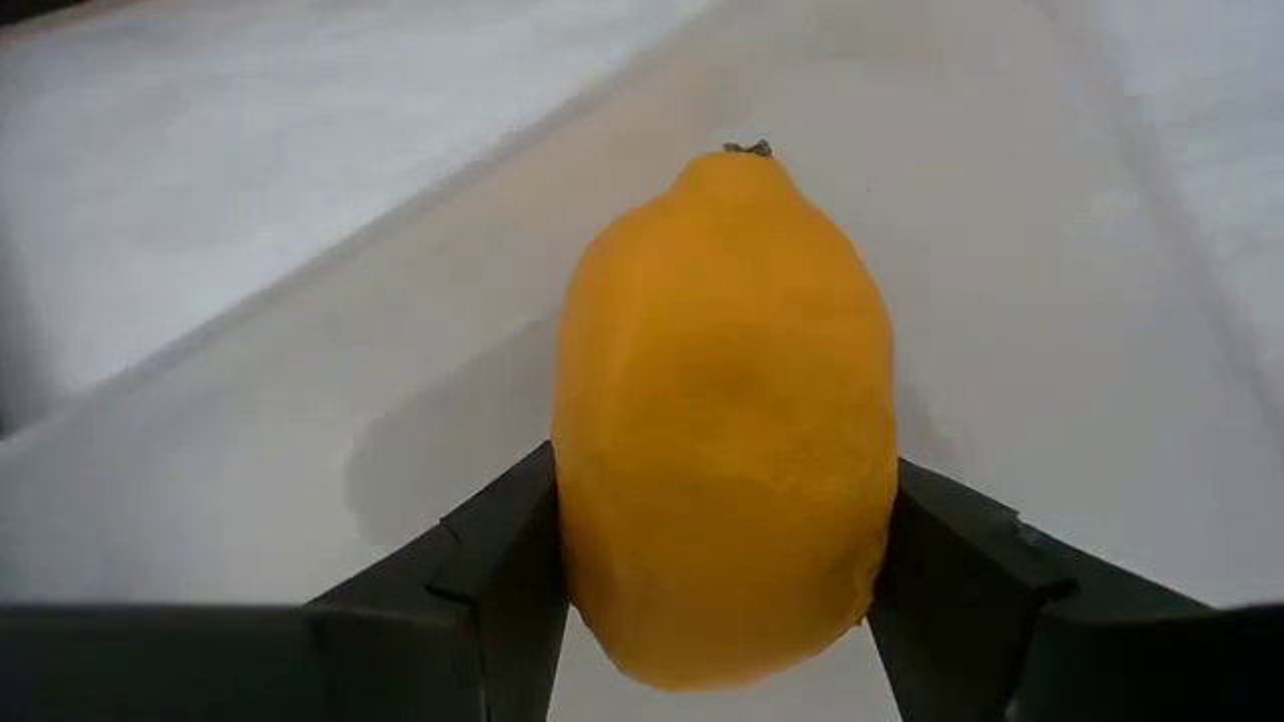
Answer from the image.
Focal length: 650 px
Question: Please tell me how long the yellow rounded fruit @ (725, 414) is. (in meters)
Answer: approx. 0.069 meters

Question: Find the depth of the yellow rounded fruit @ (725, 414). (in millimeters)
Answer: approx. 73 millimeters

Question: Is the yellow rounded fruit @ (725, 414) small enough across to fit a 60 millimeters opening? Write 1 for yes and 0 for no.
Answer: 1

